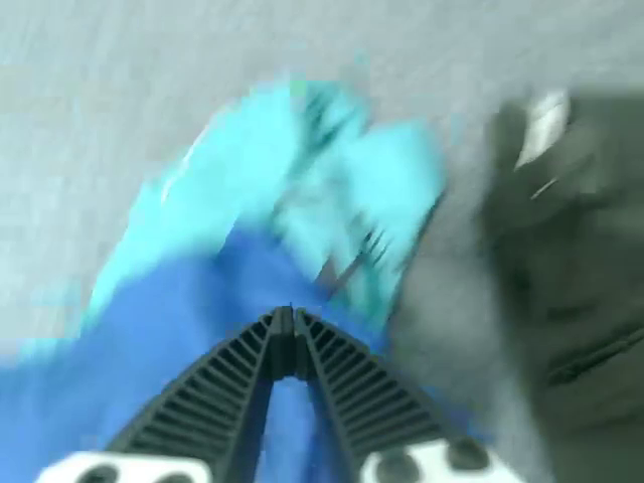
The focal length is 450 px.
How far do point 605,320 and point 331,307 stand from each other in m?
0.15

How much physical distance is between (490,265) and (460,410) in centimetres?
8.1

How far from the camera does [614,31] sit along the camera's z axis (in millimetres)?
269

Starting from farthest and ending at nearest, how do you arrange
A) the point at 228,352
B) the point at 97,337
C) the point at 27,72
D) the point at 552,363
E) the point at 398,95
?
the point at 27,72, the point at 398,95, the point at 552,363, the point at 97,337, the point at 228,352

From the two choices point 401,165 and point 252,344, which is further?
point 401,165

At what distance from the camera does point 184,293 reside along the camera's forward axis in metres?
0.21

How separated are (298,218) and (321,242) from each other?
0.056ft

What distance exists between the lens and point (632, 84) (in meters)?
0.26

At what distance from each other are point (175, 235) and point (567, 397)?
228 mm

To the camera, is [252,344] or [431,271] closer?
[252,344]

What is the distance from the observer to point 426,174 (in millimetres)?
252

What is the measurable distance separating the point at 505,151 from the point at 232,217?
164 mm

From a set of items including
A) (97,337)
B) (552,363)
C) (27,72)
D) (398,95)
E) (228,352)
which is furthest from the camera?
(27,72)

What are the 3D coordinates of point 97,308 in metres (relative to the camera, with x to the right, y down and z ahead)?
(-0.126, 0.037, 0.258)

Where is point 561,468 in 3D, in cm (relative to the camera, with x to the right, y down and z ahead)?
(12.3, 11.4, 23.1)

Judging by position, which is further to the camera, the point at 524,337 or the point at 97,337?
the point at 524,337

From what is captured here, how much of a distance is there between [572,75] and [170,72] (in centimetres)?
26.2

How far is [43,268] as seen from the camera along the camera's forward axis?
31.4cm

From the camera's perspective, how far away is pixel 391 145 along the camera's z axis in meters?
0.26

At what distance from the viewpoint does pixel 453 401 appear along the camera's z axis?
0.812 ft

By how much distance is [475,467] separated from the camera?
0.237 ft

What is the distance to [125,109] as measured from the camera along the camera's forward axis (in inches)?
12.82

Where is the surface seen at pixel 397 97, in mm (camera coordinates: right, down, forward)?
(49, -92, 288)
